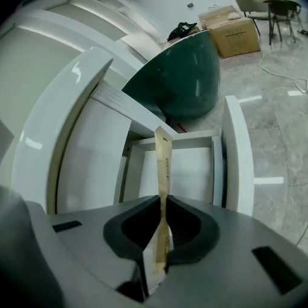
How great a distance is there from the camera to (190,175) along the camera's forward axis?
20.0cm

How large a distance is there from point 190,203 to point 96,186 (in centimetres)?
14.1

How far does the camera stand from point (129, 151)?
271 mm

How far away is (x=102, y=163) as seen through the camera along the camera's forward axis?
0.476 ft

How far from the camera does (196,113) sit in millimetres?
677

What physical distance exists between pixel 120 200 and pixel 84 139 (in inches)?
7.57

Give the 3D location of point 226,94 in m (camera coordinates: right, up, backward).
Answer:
(0.672, 0.567, -0.607)

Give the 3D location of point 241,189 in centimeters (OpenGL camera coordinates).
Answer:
(7.4, -3.2, -5.6)

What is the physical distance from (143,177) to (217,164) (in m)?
0.222

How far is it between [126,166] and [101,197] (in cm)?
12.9

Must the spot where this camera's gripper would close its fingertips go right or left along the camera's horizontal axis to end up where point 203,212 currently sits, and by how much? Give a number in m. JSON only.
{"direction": "right", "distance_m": 0.034}

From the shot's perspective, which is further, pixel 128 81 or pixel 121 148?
pixel 128 81

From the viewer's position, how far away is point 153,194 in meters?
0.251

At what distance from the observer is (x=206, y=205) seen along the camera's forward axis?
0.234 ft

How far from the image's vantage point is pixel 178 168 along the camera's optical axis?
22.3 centimetres

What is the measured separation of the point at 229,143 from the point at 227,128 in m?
0.023

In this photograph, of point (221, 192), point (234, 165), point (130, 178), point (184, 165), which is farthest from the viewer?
point (130, 178)

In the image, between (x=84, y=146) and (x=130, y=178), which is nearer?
(x=84, y=146)

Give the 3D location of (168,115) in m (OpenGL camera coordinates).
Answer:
(0.120, 0.323, -0.725)

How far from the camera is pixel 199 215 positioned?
0.058 meters

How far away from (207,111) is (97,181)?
2.927 ft

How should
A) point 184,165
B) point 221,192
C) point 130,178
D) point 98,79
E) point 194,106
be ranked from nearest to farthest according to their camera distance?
point 221,192, point 98,79, point 184,165, point 130,178, point 194,106

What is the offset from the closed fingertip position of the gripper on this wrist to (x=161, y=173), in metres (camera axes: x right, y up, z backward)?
(0.002, 0.026, -0.003)

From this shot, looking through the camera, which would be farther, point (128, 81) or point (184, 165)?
point (128, 81)

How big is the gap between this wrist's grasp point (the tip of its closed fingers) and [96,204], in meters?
0.110

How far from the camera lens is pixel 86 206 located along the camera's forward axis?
118mm

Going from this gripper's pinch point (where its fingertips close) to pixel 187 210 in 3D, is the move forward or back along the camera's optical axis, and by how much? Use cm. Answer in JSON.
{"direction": "back", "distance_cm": 3.8}
